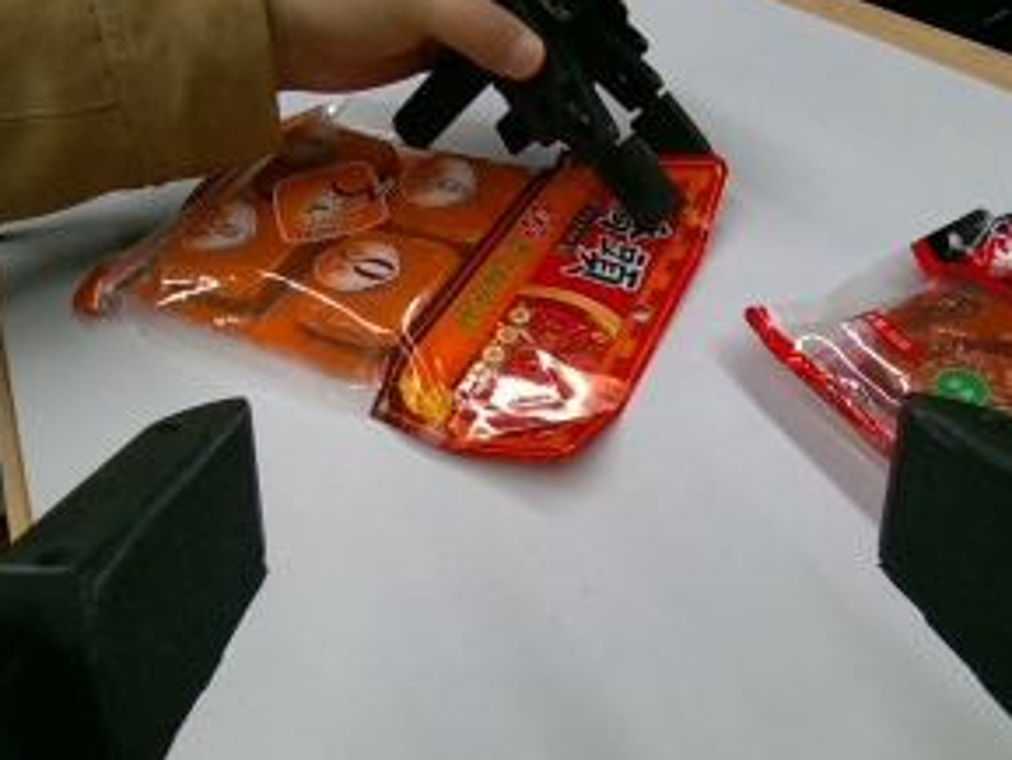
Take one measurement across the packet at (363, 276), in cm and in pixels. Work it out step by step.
Actual size: about 25.0 cm
Opposite edges: (134, 248), (669, 314)
Size in the image = sqrt((669 - 134)^2 + (314 - 248)^2) = 539 px
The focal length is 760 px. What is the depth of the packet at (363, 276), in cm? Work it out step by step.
Depth = focal length * actual size / size in the image = 760 * 25.0 / 539 = 35.3 cm
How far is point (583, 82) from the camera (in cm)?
31.2
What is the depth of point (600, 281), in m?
0.326
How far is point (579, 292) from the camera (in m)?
0.322
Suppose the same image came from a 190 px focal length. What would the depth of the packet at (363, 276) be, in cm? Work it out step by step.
Depth = focal length * actual size / size in the image = 190 * 25.0 / 539 = 8.8 cm
